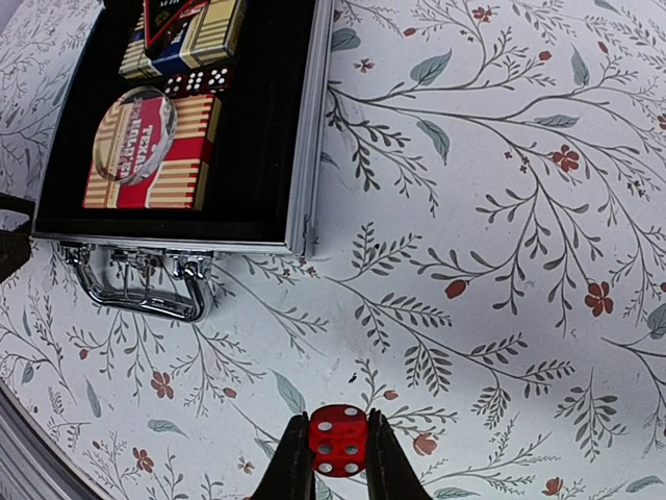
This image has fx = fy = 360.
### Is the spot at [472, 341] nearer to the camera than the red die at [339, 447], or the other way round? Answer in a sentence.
When the red die at [339, 447] and the spot at [472, 341] are compared by distance to the camera, the closer is the red die at [339, 447].

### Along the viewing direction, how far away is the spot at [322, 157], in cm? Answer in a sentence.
The distance from the camera to the spot at [322, 157] is 18.5 cm.

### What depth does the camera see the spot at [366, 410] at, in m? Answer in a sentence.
The estimated depth of the spot at [366, 410] from the camera is 0.163 m.

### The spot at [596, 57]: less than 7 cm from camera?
no

